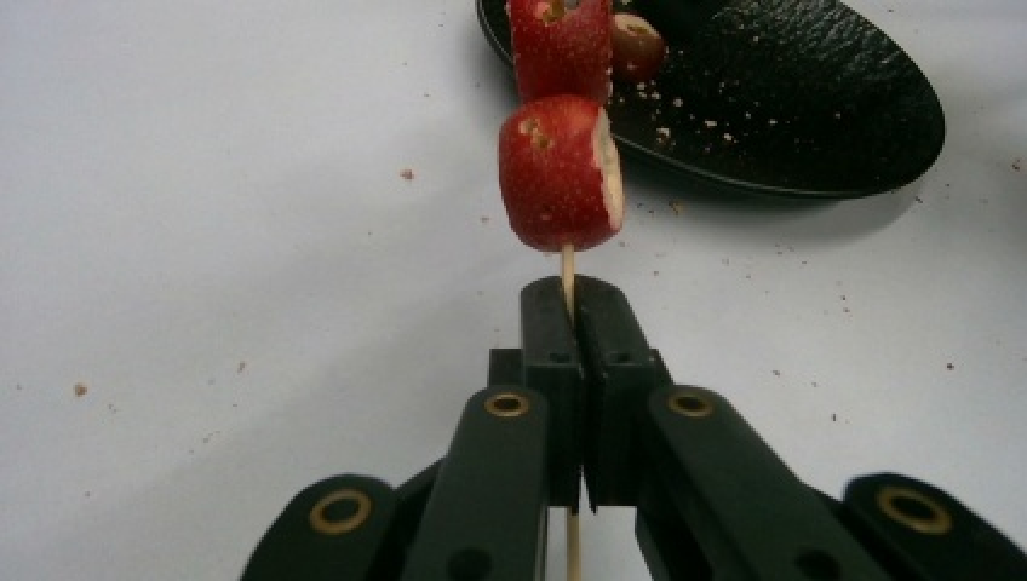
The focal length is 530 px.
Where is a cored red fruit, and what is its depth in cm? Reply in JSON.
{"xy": [560, 187], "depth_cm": 8.3}
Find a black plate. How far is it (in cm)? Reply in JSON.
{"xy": [785, 110], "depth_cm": 22.9}
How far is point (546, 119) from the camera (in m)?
0.082
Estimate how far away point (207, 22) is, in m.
0.217
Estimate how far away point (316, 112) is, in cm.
19.4
